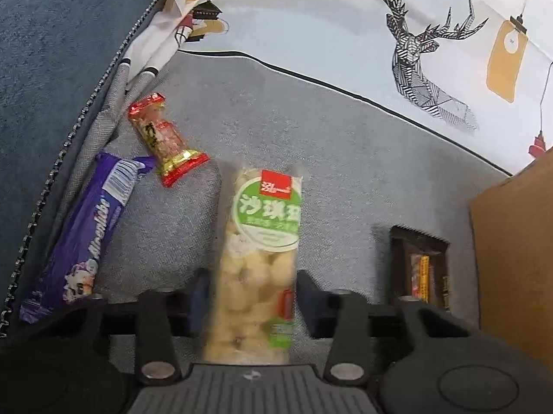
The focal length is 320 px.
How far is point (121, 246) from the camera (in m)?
0.17
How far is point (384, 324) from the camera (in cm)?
8.6
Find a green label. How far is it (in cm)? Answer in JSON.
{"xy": [268, 220], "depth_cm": 14.8}
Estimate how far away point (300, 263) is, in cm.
18.4
